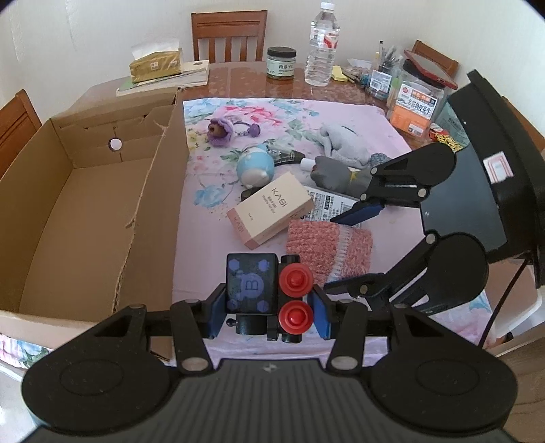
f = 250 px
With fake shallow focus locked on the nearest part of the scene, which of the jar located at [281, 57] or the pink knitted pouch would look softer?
the jar

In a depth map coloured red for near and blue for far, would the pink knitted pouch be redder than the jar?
yes

